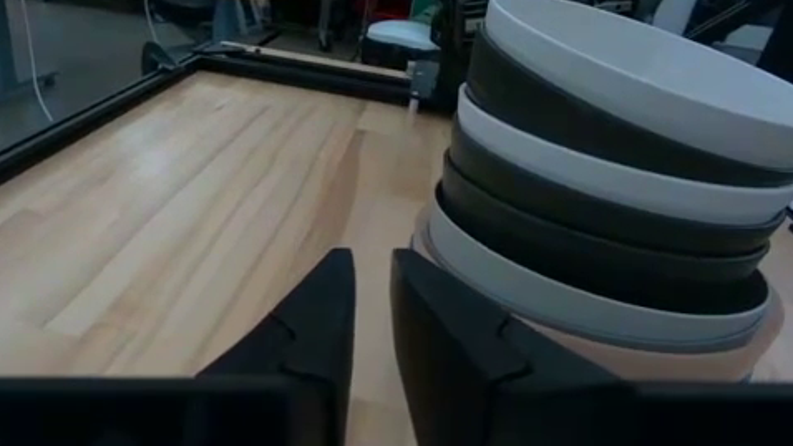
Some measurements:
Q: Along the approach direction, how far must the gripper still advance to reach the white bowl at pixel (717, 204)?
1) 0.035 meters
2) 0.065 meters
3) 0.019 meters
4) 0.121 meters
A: 2) 0.065 meters
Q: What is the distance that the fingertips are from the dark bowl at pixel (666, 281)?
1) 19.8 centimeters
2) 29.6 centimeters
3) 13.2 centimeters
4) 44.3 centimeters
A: 3) 13.2 centimeters
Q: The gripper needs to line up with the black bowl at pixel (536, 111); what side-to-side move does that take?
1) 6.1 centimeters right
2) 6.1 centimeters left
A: 1) 6.1 centimeters right
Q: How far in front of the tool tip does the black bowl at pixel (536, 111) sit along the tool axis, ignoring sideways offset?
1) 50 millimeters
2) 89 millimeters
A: 2) 89 millimeters
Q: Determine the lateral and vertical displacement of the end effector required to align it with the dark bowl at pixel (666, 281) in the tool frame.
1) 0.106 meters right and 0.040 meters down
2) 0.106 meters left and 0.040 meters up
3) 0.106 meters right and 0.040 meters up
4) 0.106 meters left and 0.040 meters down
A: 1) 0.106 meters right and 0.040 meters down
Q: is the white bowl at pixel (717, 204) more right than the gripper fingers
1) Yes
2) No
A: 1) Yes
